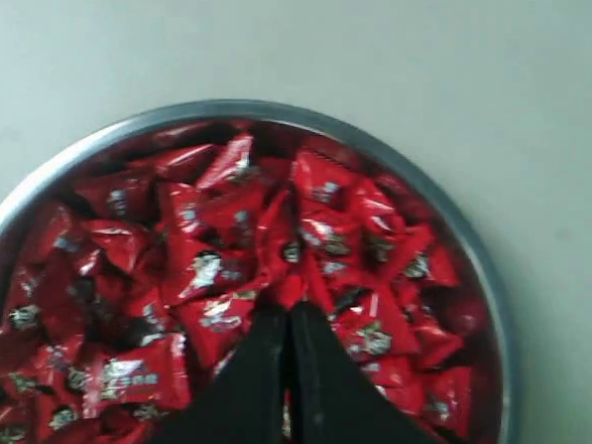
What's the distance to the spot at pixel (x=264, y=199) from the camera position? 8 in
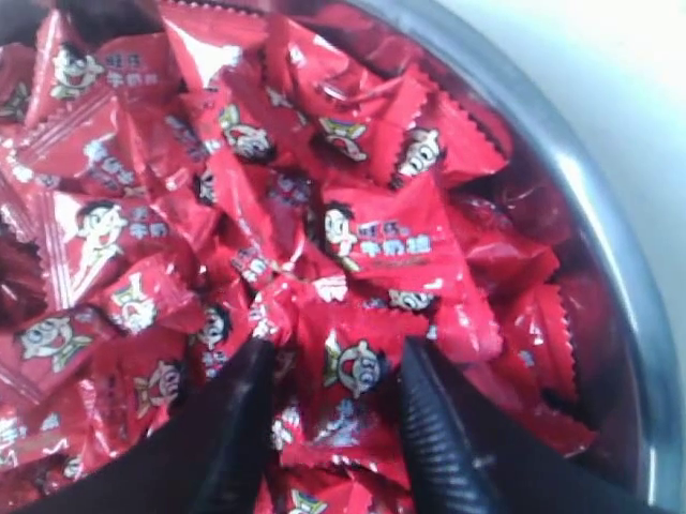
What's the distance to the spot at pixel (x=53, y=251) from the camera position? 5 in
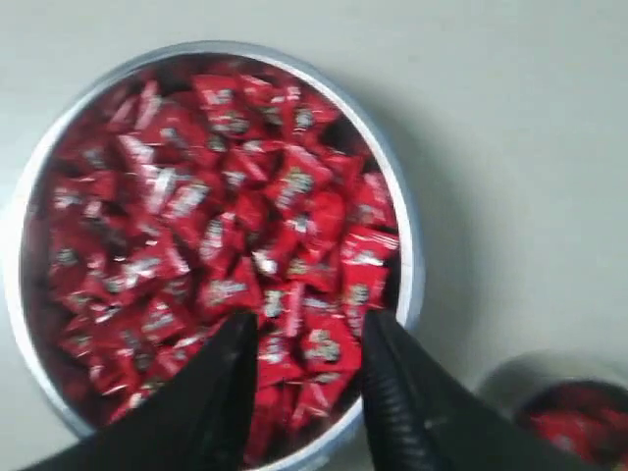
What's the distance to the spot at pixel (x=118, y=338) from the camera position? 11 in
